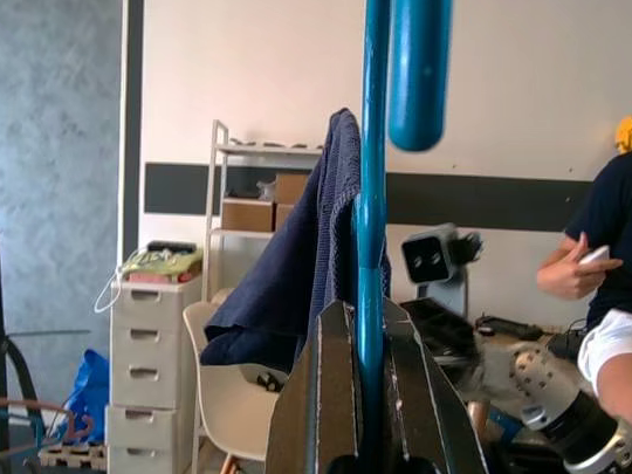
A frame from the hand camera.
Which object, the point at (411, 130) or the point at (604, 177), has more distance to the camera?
The point at (604, 177).
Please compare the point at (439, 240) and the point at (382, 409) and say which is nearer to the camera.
The point at (382, 409).
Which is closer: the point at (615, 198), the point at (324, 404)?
The point at (324, 404).
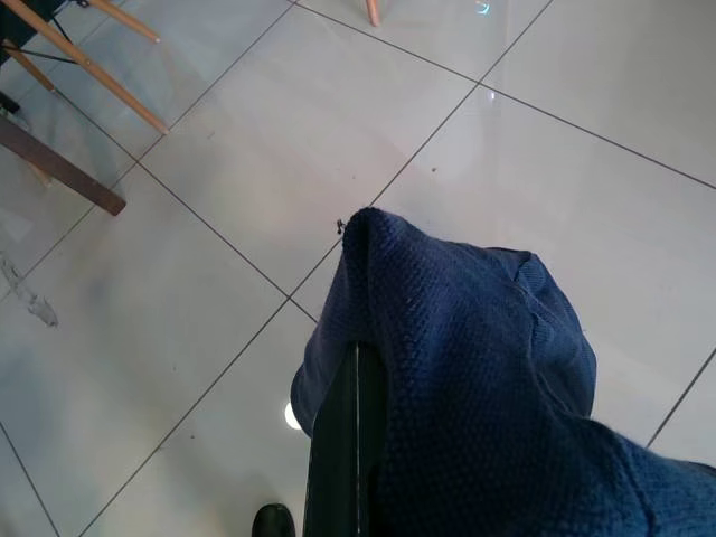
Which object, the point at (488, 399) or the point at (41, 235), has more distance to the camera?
The point at (41, 235).
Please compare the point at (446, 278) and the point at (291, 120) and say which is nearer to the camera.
The point at (446, 278).
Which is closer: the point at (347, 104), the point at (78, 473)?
The point at (78, 473).
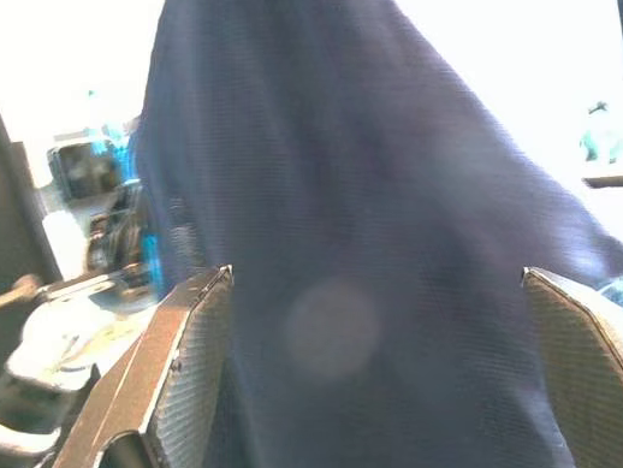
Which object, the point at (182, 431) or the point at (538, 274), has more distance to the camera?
The point at (538, 274).
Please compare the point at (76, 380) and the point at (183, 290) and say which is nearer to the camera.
The point at (183, 290).
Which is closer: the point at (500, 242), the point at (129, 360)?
The point at (129, 360).
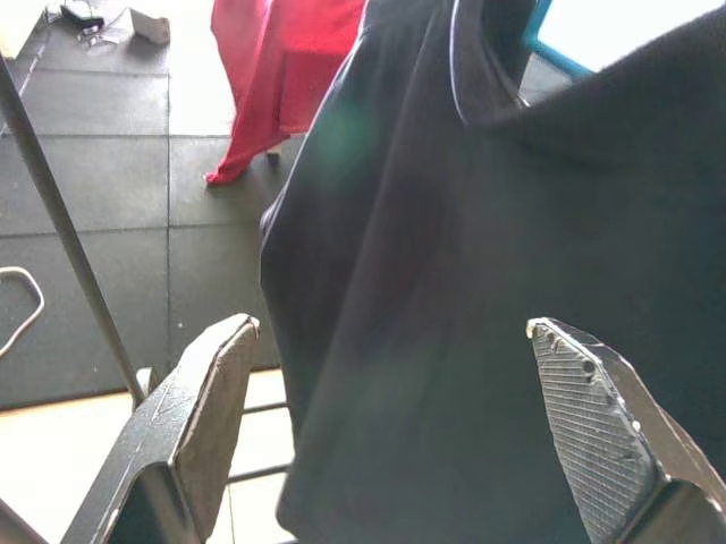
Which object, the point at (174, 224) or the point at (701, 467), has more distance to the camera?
The point at (174, 224).
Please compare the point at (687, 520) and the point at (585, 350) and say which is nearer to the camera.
The point at (687, 520).
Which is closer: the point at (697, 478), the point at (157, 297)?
The point at (697, 478).
